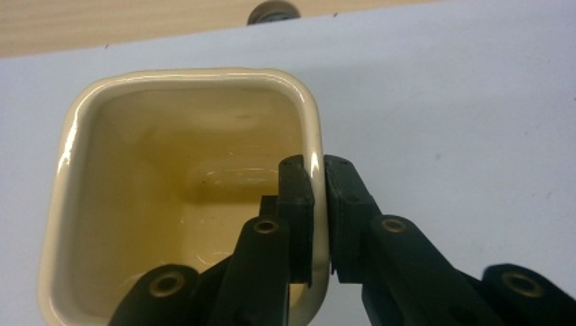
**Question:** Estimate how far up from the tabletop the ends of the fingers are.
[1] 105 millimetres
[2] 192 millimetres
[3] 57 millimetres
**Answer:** 1

